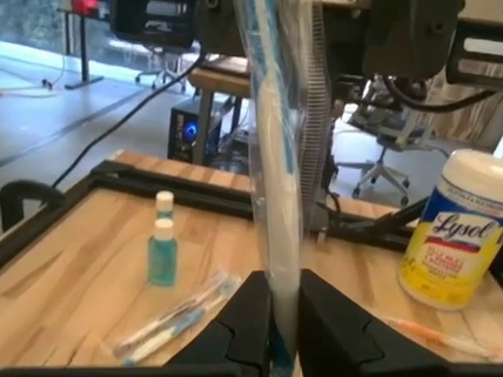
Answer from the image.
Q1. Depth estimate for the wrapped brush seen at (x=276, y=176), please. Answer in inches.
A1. Looks like 3.7 inches.

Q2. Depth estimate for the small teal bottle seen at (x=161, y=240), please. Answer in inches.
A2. Looks like 18.2 inches.

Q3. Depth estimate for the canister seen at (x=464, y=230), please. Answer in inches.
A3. Looks like 19.3 inches.

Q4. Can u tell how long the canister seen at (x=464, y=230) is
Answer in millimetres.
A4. Estimated 221 millimetres.

